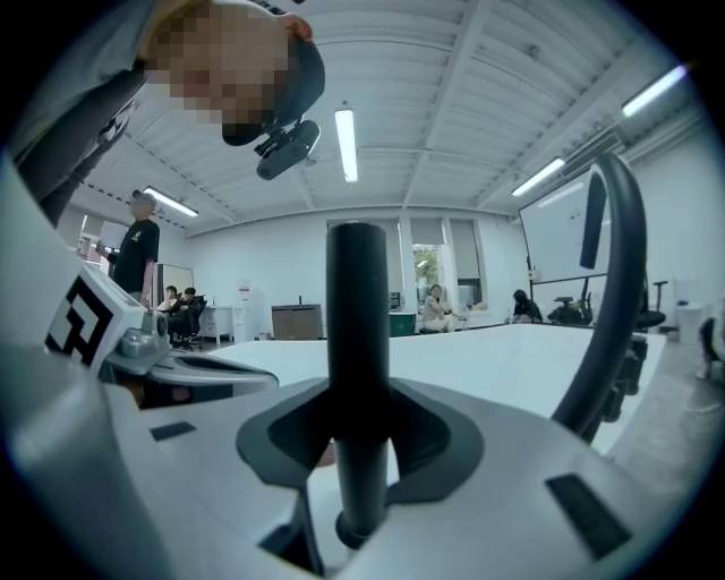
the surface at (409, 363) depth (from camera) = 71 cm
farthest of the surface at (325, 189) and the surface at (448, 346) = The surface at (325, 189)
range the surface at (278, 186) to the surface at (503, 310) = 506 cm
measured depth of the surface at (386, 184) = 279 cm
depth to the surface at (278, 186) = 252 cm
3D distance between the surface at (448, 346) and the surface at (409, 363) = 19 cm
